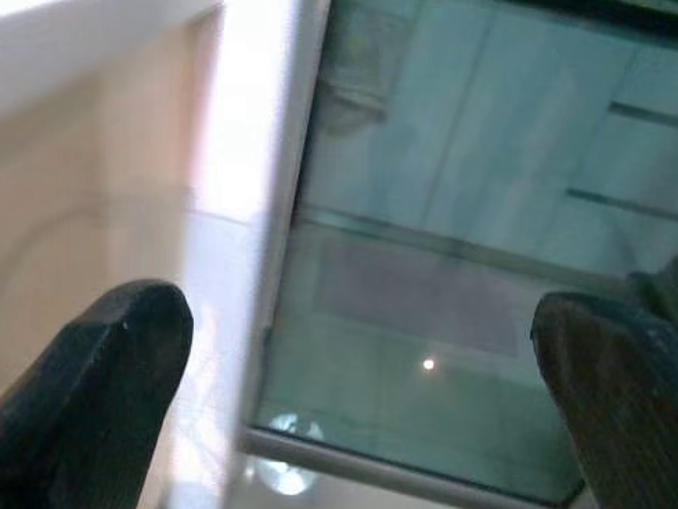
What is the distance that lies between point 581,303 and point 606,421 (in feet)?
0.08

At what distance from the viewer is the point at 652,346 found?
71mm

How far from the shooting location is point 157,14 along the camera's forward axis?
12.44 inches

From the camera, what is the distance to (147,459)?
0.09m

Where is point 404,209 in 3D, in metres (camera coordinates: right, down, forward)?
(0.091, -0.063, 0.792)

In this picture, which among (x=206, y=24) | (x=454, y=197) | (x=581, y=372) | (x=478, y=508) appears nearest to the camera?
(x=581, y=372)

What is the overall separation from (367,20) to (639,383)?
1.968ft

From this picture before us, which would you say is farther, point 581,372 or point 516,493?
point 516,493

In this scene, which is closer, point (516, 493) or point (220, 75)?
point (220, 75)

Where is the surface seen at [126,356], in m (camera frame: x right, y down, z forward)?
(-0.028, 0.014, 0.074)

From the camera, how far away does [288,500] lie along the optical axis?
0.92 metres

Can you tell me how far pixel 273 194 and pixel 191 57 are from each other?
5.69 inches

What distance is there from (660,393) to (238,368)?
0.62 m

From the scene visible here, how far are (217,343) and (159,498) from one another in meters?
0.31

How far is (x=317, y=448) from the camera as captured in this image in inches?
38.57

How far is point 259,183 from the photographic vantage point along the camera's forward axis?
49.6 cm

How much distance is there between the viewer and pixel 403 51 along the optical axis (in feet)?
2.11

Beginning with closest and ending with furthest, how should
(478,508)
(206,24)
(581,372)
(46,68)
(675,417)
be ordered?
(675,417)
(581,372)
(46,68)
(206,24)
(478,508)

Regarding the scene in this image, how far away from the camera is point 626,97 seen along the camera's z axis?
0.72 m

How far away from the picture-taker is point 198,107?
1.499ft

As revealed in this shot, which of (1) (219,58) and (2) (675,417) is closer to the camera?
(2) (675,417)

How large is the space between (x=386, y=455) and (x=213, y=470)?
34.9 centimetres

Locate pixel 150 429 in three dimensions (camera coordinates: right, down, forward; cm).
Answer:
(-2.9, 2.7, 8.5)
